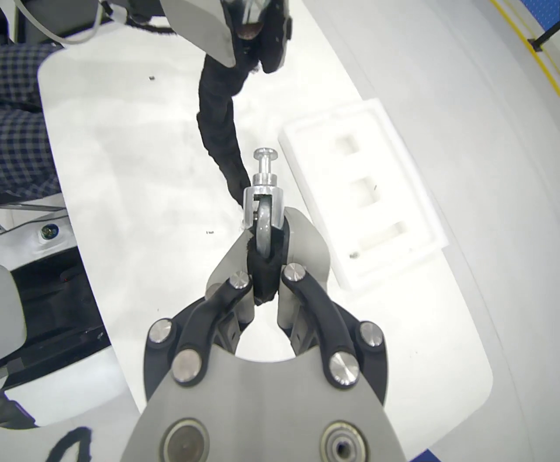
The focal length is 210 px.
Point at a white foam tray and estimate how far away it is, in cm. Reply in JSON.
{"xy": [352, 167], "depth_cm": 37.7}
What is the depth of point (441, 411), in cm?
35.2
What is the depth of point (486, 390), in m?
0.364
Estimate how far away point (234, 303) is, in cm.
8.0
